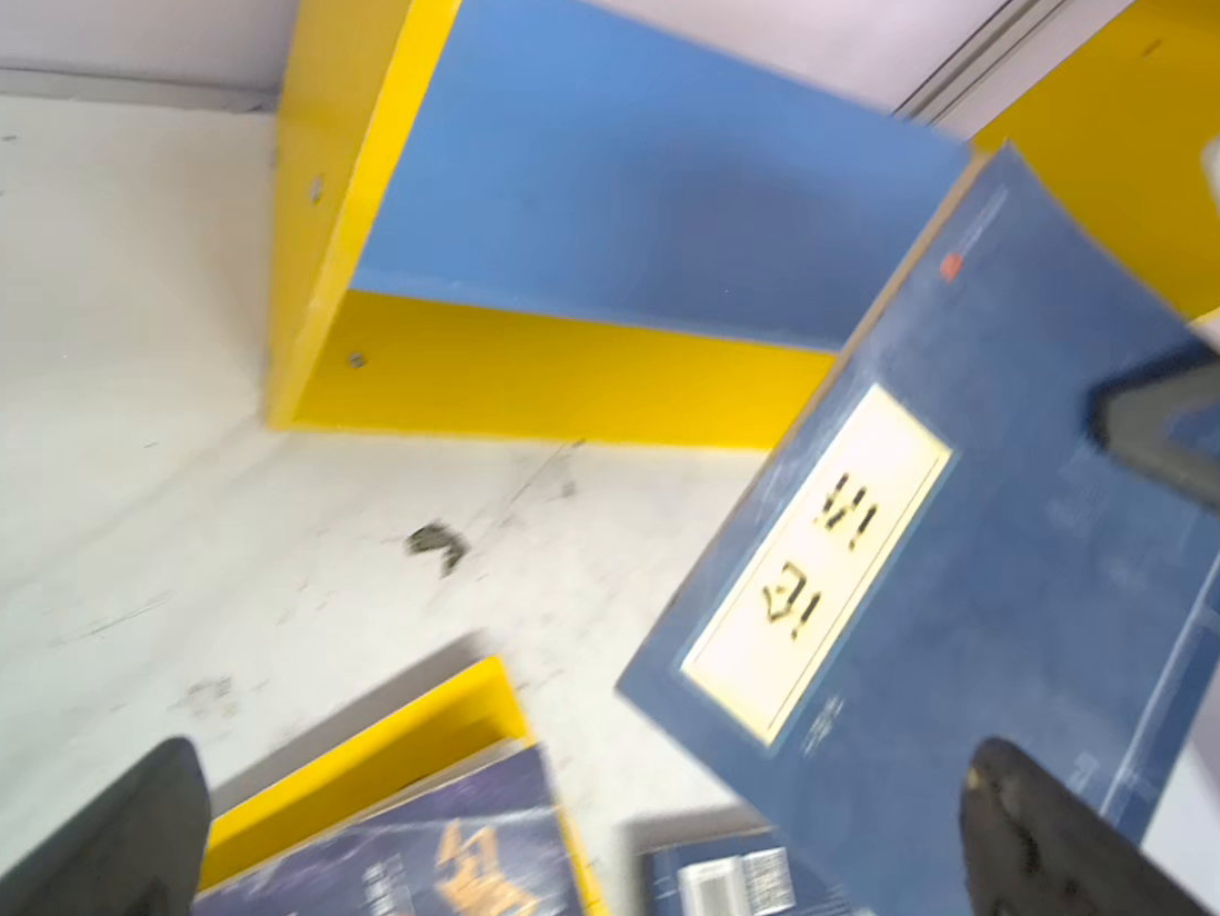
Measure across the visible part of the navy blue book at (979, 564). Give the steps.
Actual size ≈ 13.5 cm
Edge pixels: (788, 433), (1195, 713)
Size in the image = √((1195 - 788)² + (713 - 433)²) = 494 px
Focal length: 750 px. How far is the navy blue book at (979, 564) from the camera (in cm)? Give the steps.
Distance = focal length × actual size / size in the image = 750 × 13.5 / 494 = 20.5 cm
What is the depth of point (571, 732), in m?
0.39
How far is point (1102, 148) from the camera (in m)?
0.52
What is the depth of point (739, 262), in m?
0.40
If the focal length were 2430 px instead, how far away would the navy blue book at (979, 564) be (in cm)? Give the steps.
Distance = focal length × actual size / size in the image = 2430 × 13.5 / 494 = 66.4 cm
